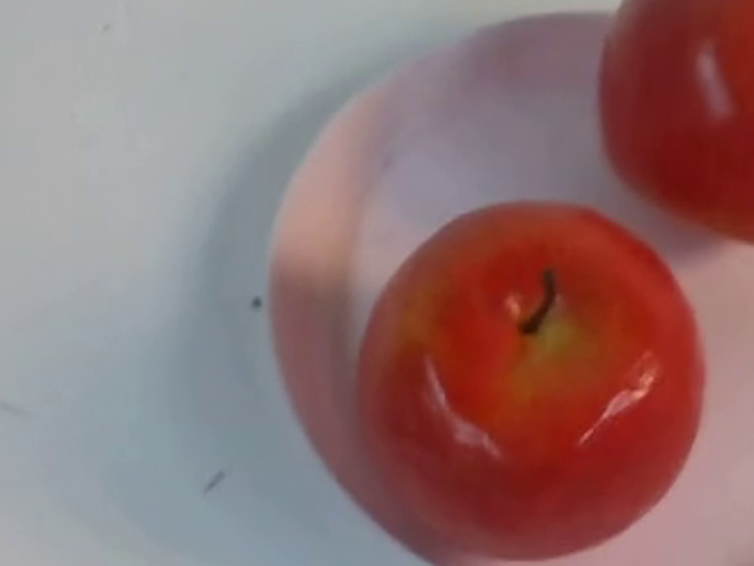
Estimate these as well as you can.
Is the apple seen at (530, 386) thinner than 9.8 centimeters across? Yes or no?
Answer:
Yes.
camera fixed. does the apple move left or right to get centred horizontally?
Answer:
left
